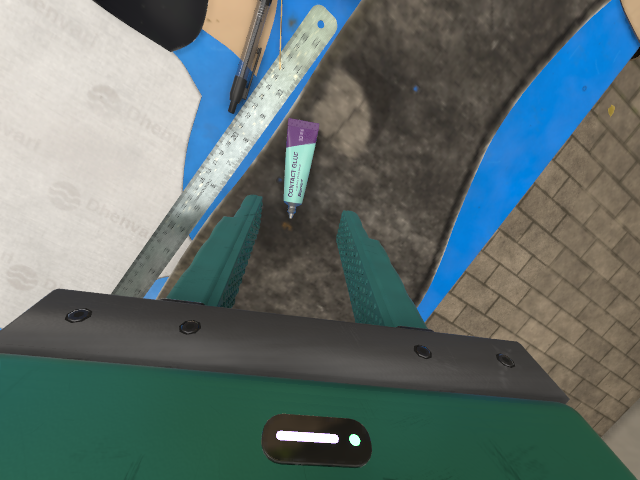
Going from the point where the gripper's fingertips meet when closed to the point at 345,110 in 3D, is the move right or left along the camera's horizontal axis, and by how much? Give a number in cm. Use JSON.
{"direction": "right", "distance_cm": 3.7}

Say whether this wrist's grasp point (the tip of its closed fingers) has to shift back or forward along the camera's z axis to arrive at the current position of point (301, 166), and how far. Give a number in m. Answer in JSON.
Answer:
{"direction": "forward", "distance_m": 0.051}

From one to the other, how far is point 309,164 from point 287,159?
20mm

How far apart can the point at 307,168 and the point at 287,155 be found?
0.021 m

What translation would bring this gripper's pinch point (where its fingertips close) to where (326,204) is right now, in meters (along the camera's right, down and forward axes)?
(0.020, -0.019, 0.075)

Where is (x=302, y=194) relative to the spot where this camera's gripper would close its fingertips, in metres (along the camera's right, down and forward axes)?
(-0.002, -0.026, 0.056)

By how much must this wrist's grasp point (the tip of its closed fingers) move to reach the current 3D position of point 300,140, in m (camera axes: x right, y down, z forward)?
(-0.004, -0.073, 0.049)

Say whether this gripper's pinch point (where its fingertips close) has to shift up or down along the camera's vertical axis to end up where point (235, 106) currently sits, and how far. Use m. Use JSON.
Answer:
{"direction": "up", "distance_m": 0.097}

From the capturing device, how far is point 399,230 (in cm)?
30.1

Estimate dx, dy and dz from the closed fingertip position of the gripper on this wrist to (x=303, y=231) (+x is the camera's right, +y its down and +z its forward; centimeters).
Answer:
(-0.3, 0.7, 7.9)

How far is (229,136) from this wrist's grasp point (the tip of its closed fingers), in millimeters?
111

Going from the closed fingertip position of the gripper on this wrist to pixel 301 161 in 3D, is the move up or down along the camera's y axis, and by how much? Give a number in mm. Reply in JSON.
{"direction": "up", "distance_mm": 54}

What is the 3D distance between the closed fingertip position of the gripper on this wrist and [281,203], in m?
0.075

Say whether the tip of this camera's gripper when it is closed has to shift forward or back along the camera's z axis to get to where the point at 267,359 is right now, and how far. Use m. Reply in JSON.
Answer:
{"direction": "back", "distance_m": 0.143}

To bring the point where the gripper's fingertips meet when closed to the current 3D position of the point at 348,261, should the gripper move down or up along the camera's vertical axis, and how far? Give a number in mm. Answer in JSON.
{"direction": "down", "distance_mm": 27}

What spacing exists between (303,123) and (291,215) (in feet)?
0.268

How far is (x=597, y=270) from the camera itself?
126.9 centimetres

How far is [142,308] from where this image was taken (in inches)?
2.79

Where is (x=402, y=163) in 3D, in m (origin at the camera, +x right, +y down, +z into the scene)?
(0.080, -0.074, 0.282)

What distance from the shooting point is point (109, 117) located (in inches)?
9.39
